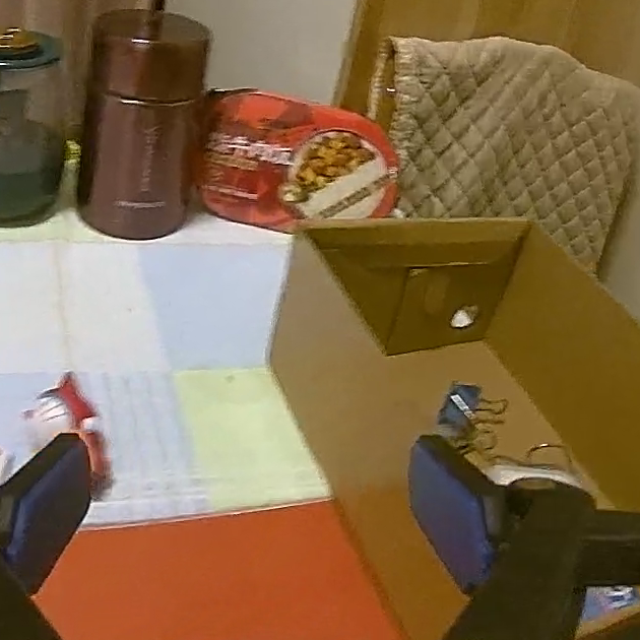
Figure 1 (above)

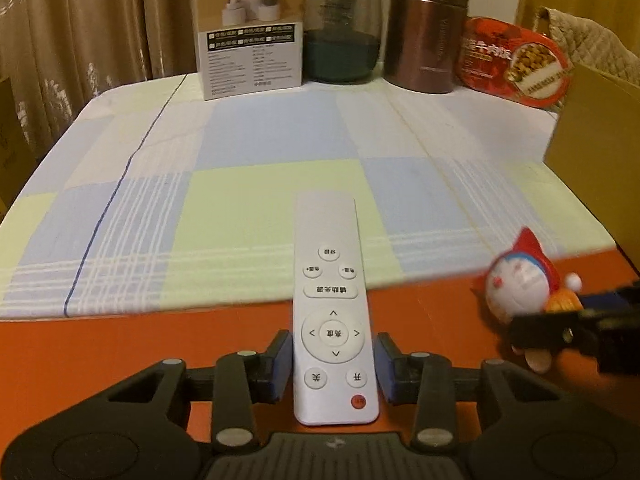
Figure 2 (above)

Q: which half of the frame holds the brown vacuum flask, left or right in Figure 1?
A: left
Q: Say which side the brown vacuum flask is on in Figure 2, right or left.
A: right
